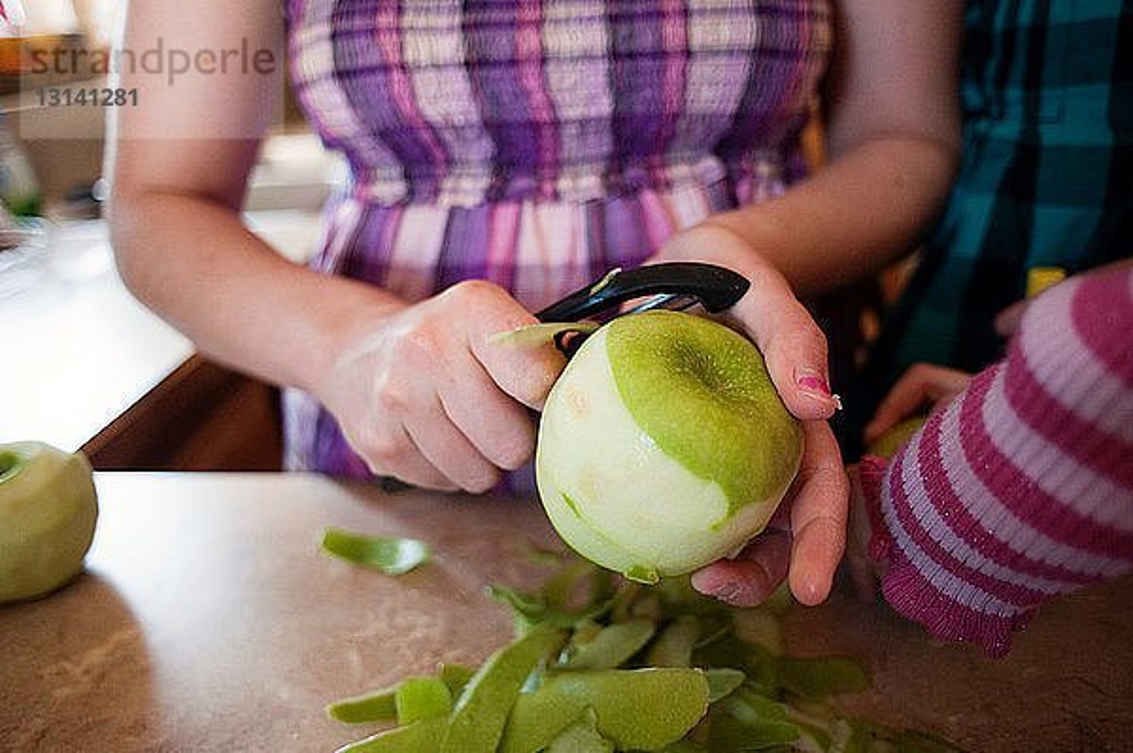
Q1. What does the green apple @ [663, 446] measure across? Report lengths in millimeters. Leave out the unit.
A1. 77

Q2. Tell me how far into the scene the vegetable peeler sits, measured from the camera. Report lengths in millimeters. Leave out the unit.
A2. 380

Q3. Can you tell how far the green apple @ [663, 446] is from the camera? Report lengths in millimeters. Leave out the unit.
A3. 346

